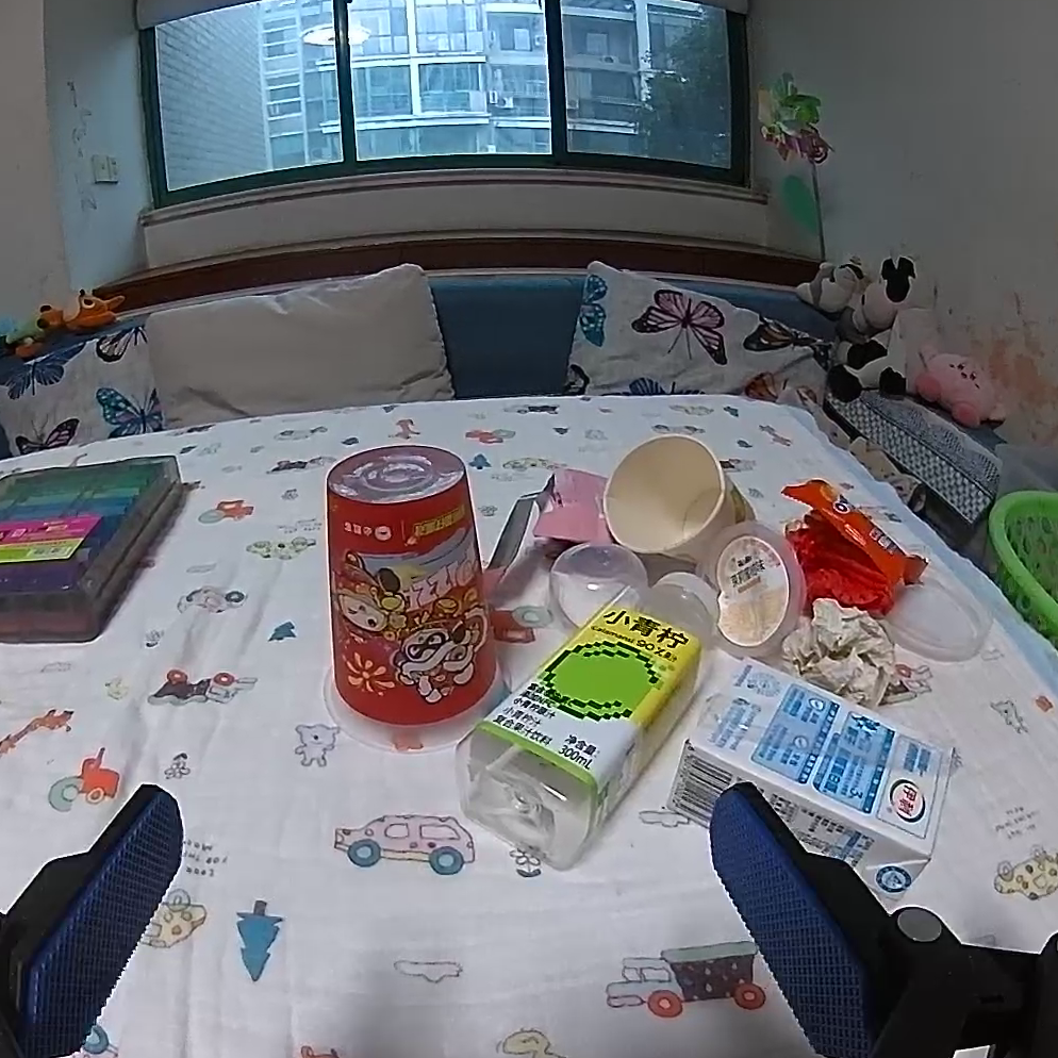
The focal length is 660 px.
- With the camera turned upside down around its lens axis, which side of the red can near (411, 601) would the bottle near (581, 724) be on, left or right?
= left
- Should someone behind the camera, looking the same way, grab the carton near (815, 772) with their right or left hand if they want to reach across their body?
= left
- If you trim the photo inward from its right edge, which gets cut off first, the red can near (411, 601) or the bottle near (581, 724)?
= the bottle
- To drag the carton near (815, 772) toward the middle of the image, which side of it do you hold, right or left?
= left
